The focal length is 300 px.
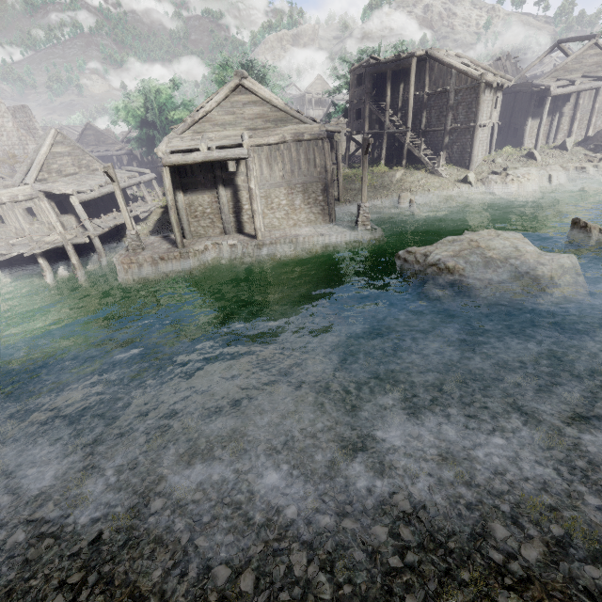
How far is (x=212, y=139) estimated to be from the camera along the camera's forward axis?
1661 centimetres

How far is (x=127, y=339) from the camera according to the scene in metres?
12.3

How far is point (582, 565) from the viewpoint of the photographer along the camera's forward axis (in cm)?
396

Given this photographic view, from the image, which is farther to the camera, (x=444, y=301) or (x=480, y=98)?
(x=480, y=98)

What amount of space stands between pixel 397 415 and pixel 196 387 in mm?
5778

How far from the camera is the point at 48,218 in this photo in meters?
19.6

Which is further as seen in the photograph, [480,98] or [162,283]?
[480,98]

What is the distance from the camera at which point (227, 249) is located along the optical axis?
18.7m

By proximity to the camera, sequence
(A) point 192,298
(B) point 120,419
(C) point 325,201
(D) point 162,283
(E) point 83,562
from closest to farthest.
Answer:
(E) point 83,562 < (B) point 120,419 < (A) point 192,298 < (D) point 162,283 < (C) point 325,201

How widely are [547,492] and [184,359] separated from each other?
389 inches

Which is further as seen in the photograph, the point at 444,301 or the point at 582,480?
the point at 444,301

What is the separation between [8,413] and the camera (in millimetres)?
9008

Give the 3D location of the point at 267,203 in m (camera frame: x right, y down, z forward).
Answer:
(-2.18, -6.37, 19.69)

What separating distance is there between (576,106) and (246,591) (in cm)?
4308

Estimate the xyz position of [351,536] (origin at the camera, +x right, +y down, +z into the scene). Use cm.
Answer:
(78, 365, 466)

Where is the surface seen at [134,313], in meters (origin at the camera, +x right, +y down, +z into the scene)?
(-7.97, 0.61, 14.37)

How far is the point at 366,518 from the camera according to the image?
4875 mm

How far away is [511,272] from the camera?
38.1 ft

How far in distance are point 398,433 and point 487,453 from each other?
166 centimetres

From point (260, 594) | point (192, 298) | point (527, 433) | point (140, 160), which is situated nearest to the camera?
point (260, 594)

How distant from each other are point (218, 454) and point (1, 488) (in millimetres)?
4739

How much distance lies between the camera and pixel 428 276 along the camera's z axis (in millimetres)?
12344

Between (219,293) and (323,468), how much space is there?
11065 millimetres
